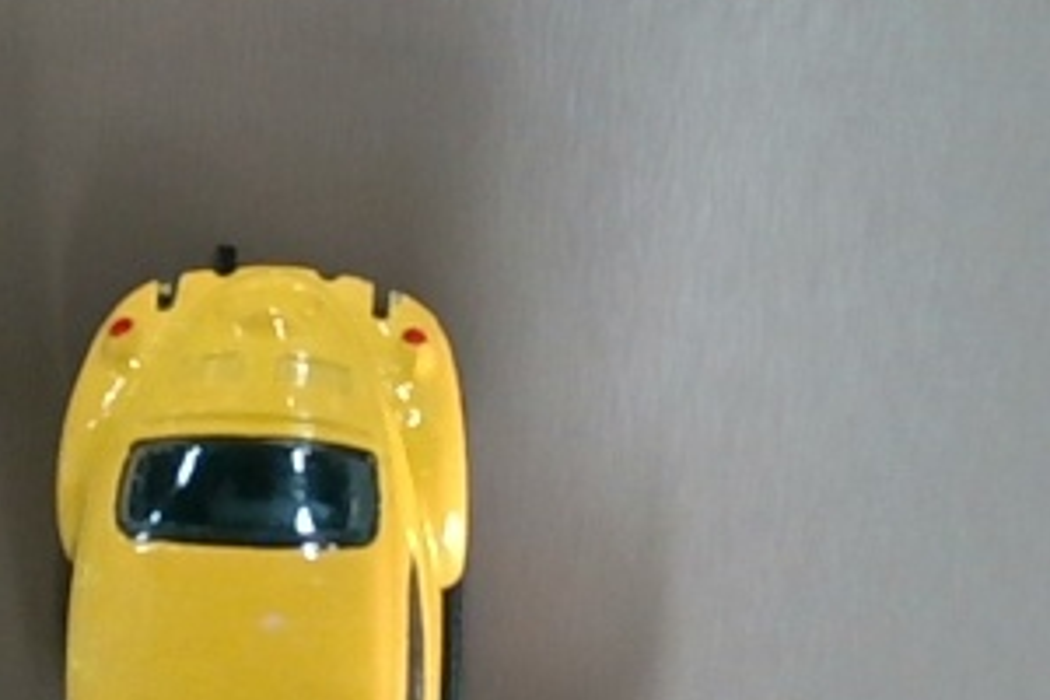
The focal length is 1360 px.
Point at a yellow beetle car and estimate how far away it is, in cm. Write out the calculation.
Location: (260, 491)
Endpoints: (66, 688), (441, 691)
Size in the image = sqrt((441 - 66)^2 + (691 - 688)^2) = 375 px
True size ≈ 3.6 cm
Depth = focal length * true size / size in the image = 1360 * 3.6 / 375 = 13.1 cm
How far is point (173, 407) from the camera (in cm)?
12.7
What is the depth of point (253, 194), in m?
0.16
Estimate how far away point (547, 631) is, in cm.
16.3
